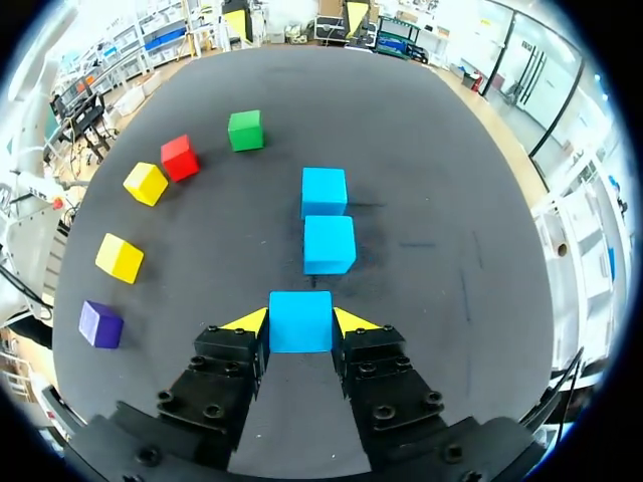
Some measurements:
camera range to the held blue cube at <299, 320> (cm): 9.2
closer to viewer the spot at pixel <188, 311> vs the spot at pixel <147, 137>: spot at pixel <188, 311>
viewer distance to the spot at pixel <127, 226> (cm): 15.8
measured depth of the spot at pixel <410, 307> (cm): 13.6
